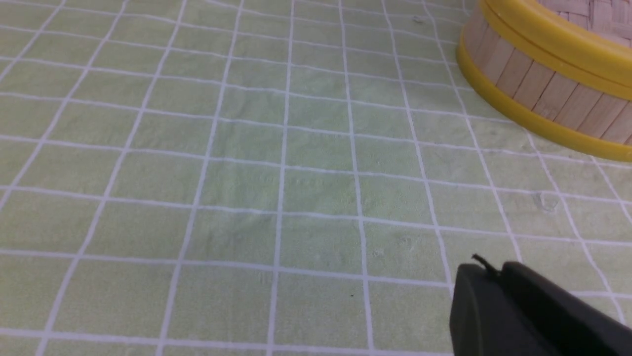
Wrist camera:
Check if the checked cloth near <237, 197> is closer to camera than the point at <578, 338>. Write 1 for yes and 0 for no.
0
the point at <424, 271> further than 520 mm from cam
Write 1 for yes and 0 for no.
0
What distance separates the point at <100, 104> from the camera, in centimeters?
29.4 cm
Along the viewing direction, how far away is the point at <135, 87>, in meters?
0.311 m
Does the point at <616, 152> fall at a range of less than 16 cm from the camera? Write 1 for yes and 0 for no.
0
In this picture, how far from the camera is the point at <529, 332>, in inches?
3.4 in
